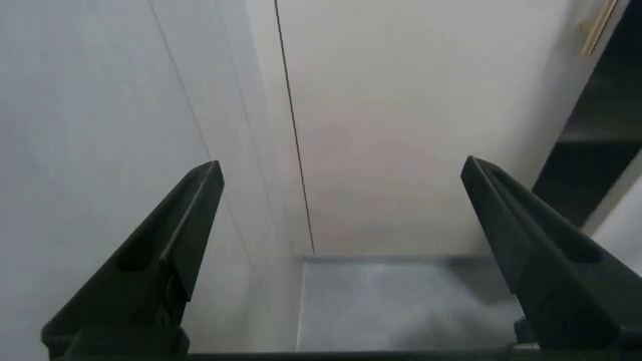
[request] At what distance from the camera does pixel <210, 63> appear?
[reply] Approximately 25.2 centimeters.
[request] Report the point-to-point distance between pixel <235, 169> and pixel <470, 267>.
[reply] Approximately 71.2 centimeters.
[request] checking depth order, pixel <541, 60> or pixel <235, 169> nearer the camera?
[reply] Should be pixel <235, 169>.
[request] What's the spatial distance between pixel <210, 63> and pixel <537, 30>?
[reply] Best guess: 37.7 centimeters.
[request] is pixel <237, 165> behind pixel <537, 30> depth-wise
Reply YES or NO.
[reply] NO.
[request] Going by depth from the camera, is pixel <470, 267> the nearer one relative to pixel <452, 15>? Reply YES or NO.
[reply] NO.
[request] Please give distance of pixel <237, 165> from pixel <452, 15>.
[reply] Just about 29.8 centimeters.
